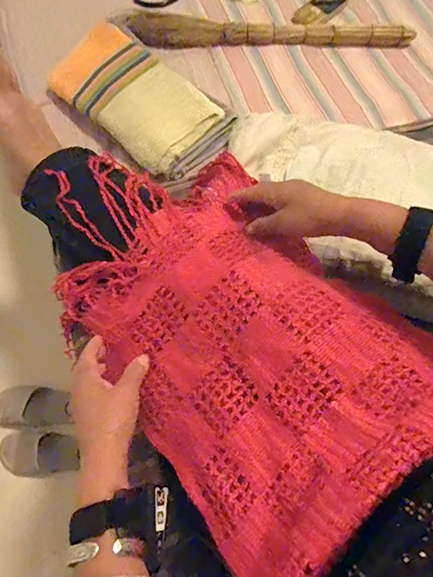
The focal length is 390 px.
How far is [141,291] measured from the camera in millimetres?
455

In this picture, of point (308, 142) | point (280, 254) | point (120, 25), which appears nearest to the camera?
point (280, 254)

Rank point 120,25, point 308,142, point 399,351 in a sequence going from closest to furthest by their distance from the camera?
1. point 399,351
2. point 308,142
3. point 120,25

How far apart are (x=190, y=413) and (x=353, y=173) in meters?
0.387

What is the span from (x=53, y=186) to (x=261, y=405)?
39.1cm

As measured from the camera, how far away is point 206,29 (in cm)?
75.1

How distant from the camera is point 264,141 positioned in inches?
22.89

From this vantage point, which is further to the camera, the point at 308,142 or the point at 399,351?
the point at 308,142

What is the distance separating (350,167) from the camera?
0.542 m

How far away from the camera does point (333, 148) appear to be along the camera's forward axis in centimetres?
55.3

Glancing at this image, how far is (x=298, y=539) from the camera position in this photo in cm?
31.7

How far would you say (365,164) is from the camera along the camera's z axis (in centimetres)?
54.3

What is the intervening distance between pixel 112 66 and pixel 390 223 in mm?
586

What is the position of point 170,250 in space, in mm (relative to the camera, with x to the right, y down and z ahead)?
(-53, -44, 454)

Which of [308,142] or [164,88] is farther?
[164,88]

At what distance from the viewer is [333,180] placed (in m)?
0.542

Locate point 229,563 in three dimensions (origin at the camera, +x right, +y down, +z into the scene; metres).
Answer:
(0.012, 0.247, 0.352)

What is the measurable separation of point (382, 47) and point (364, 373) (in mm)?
689

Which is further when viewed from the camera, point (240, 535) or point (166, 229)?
point (166, 229)

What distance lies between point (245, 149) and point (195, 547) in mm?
533

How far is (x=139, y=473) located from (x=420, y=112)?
0.759 metres

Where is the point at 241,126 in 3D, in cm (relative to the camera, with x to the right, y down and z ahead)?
(3.8, -24.6, 58.8)

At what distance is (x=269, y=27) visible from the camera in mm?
739
